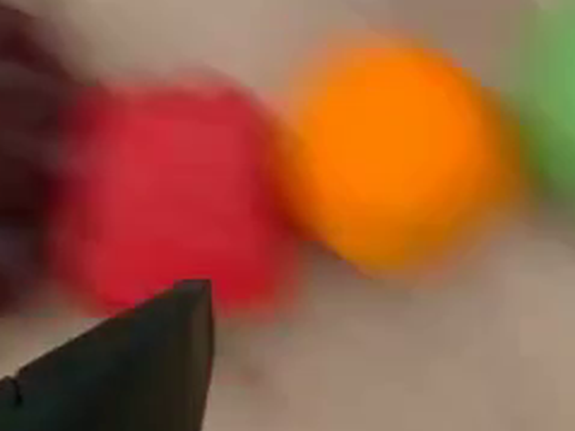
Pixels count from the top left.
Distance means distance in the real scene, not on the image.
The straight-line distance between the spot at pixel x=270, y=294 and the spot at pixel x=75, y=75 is 12.2 centimeters.
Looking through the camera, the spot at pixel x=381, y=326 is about 27.1 centimeters away.
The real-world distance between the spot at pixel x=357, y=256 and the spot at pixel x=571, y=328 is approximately 8.5 centimeters.
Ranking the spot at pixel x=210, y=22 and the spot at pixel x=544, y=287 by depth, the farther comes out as the spot at pixel x=210, y=22.
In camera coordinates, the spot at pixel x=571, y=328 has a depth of 26.0 centimeters.
